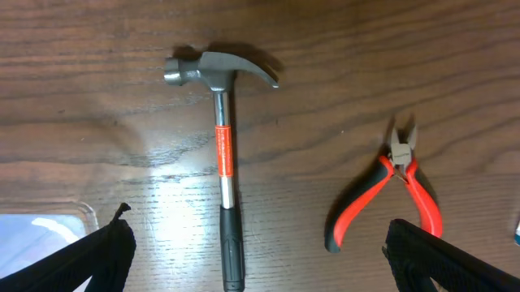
Prompt: Relative to the claw's center line in the wrist camera, how far up or down is the hammer located at (210, 70), in m? Answer in JSON. Count up as positive.
Response: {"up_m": 0.047}

Prompt: If the jaws kept going straight ahead, would they pass within 0.041 m of the pliers located at (396, 163)? Answer in JSON.
Response: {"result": false}

Prompt: Give the horizontal offset in the image from the fingertips to the hammer located at (210, 70). Report lengths in m. Answer in JSON. Positive means right.
Response: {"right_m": -0.028}

Prompt: How far forward, along the gripper's axis, is the pliers located at (396, 163) from the tips of the jaws, in m? Answer in JSON.
Response: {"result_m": 0.085}

Prompt: Quick check: fingertips to the hammer located at (210, 70), along the approach axis, how far, in m? Answer in JSON.
Response: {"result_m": 0.084}

